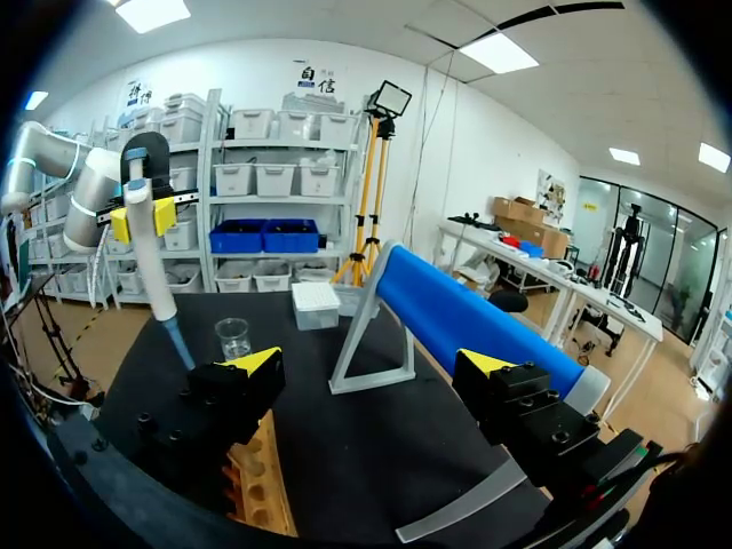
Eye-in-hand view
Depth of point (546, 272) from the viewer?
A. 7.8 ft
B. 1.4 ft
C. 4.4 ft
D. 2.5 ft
C
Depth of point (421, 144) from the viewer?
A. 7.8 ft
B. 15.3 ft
A
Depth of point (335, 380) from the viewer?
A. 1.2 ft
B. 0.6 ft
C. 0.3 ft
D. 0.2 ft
A
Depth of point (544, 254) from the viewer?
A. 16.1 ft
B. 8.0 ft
B
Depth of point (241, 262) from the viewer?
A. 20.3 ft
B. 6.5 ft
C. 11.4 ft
B
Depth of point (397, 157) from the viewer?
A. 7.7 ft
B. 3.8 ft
A
